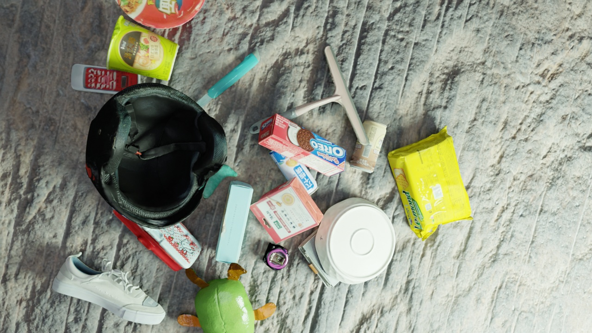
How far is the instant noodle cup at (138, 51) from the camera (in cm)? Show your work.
Edges: (110, 40), (175, 59)
Real size ≈ 13.9 cm
Apparent size = √((175 - 110)² + (59 - 40)²) = 68 px
Focal length ≈ 420 px
Depth = focal length · real size / apparent size = 420 · 13.9 / 68 = 85.9 cm
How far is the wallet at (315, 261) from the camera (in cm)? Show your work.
Edges: (309, 236), (329, 287)
Real size ≈ 13.1 cm
Apparent size = √((329 - 309)² + (287 - 236)²) = 55 px
Depth = focal length · real size / apparent size = 420 · 13.1 / 55 = 100.0 cm
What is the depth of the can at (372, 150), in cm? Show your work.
Edges: (376, 122), (360, 170)
Real size ≈ 11.9 cm
Apparent size = √((376 - 360)² + (170 - 122)²) = 51 px
Depth = focal length · real size / apparent size = 420 · 11.9 / 51 = 98.0 cm
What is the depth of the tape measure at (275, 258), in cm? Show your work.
Edges: (275, 244), (275, 270)
Real size ≈ 6.0 cm
Apparent size = 270 - 244 = 26 px
Depth = focal length · real size / apparent size = 420 · 6.0 / 26 = 96.9 cm
